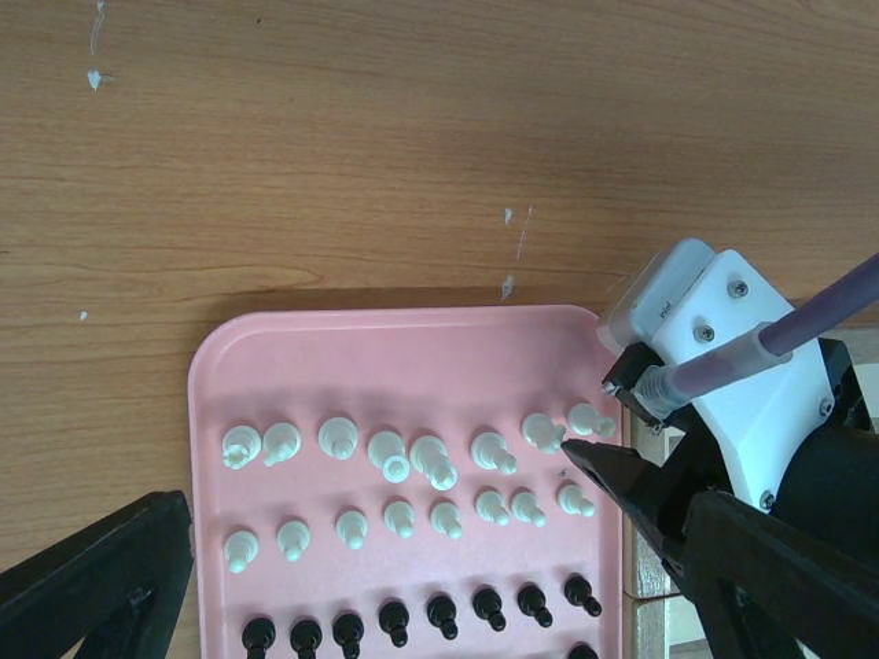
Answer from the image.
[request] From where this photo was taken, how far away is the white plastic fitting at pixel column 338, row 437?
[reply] around 25.9 cm
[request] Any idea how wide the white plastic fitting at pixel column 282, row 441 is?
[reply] around 1.8 cm
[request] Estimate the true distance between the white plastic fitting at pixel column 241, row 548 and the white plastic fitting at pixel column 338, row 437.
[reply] around 7.0 cm
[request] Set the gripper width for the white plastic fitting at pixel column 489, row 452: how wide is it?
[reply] around 1.9 cm
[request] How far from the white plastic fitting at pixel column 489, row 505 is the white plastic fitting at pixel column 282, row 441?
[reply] around 11.3 cm
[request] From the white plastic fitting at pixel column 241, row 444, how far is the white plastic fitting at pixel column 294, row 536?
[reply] around 5.3 cm
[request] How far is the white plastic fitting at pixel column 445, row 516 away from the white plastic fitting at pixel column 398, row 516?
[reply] around 2.4 cm
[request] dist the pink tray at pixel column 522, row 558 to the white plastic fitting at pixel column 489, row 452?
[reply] around 6.8 cm
